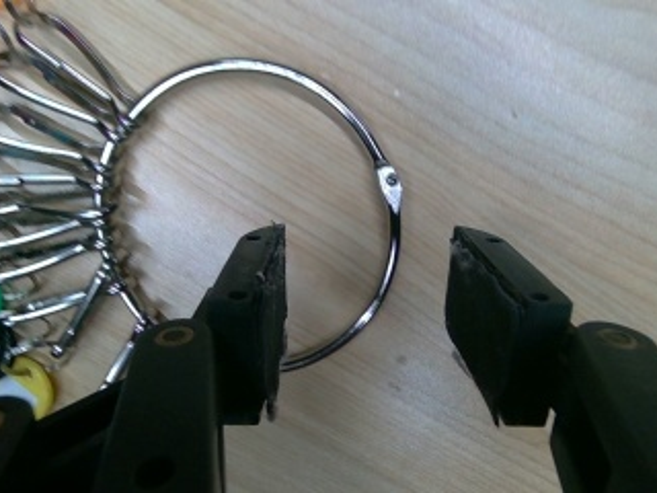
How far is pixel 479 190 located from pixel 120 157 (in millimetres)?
101

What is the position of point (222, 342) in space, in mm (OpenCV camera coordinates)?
(-17, 16, 73)

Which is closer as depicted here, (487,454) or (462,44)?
(462,44)

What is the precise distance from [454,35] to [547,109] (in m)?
0.033

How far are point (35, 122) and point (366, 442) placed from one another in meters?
0.135

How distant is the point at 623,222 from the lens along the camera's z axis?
0.420 ft

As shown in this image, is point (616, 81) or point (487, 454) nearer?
point (616, 81)

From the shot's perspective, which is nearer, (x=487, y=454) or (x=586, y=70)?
(x=586, y=70)

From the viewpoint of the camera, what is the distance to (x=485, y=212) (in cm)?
12.8

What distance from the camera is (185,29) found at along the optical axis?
12.0cm

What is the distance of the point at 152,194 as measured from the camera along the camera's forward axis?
0.420 feet

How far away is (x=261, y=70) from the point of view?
0.121 meters

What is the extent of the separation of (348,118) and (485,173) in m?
0.042

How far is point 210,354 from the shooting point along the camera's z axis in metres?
0.066

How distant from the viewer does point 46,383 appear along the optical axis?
0.444 ft

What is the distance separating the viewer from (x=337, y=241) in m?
0.130

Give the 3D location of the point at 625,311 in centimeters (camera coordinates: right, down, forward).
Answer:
(9.0, 2.0, 13.3)
